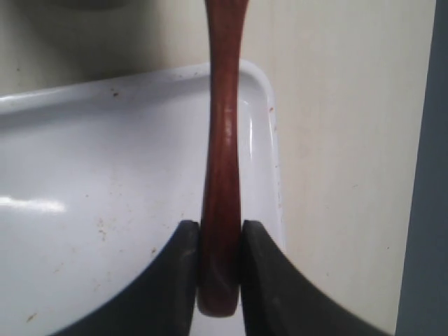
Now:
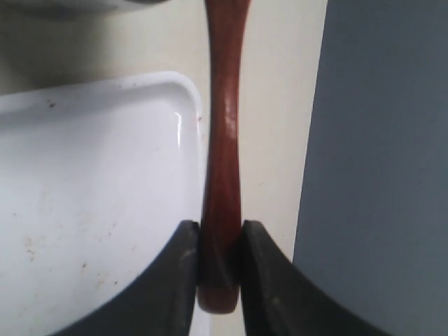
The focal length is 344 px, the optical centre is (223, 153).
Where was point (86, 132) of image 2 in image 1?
[151, 121]
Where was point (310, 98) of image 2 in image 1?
[420, 86]
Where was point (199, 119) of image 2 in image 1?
[271, 110]
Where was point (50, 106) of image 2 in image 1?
[114, 94]
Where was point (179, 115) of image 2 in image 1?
[249, 106]
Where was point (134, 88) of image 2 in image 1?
[197, 77]
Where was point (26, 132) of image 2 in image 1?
[95, 120]
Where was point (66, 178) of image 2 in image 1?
[133, 165]
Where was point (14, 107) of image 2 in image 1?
[81, 96]
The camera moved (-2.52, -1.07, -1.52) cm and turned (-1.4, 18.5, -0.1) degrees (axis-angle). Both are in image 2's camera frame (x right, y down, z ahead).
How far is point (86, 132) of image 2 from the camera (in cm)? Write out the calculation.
Same point in image 1: (151, 121)
Lens distortion: small
Without the rotation = (151, 121) rotated by (1.4, -18.5, 0.1) degrees = (21, 107)
Disparity in x = 21 − 86 = -65 px
Pixels from centre = 21 − 223 = -202 px
Depth = (focal length × move right − pixels from centre × move ahead) / disparity = (344 × (-2.52) − (-202) × (-1.52)) / (-65) = (-866.88 − 307.04) / (-65) = -1173.92 / (-65) = 18.1 cm
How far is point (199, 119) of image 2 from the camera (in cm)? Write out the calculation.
Same point in image 1: (271, 110)
Lens distortion: small
Without the rotation = (271, 110) rotated by (1.4, -18.5, 0.1) degrees = (159, 101)
Disparity in x = 159 − 199 = -40 px
Pixels from centre = 159 − 223 = -64 px
Depth = (focal length × move right − pixels from centre × move ahead) / disparity = (344 × (-2.52) − (-64) × (-1.52)) / (-40) = (-866.88 − 97.28) / (-40) = -964.16 / (-40) = 24.1 cm
